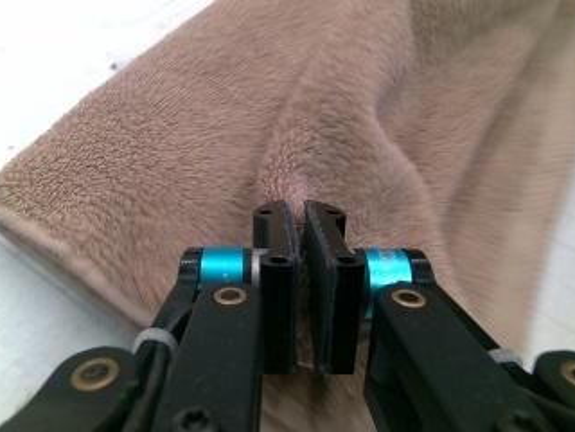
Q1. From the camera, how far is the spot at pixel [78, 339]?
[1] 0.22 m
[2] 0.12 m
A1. 2

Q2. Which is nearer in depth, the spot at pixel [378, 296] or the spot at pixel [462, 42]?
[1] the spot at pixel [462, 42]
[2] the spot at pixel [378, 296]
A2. 2

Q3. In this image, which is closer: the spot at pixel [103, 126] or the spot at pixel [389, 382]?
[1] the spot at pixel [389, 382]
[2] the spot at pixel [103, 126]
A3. 1

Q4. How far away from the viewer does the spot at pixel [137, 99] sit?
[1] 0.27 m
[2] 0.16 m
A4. 2

